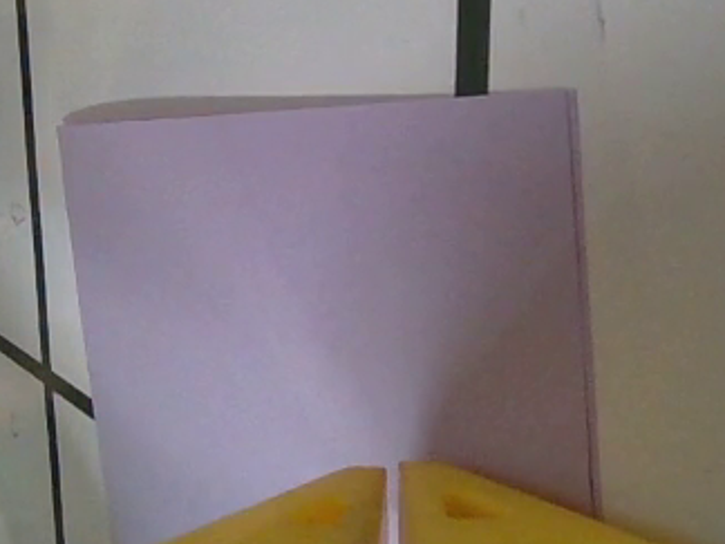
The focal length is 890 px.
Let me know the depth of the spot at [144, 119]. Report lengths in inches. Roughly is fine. approx. 5 in
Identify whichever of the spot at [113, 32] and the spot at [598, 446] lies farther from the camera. the spot at [113, 32]
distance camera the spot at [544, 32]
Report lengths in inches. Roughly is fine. approx. 3 in
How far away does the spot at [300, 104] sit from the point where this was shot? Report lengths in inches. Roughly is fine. approx. 4 in
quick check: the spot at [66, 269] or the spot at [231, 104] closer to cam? the spot at [231, 104]
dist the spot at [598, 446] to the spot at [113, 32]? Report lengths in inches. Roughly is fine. approx. 4 in
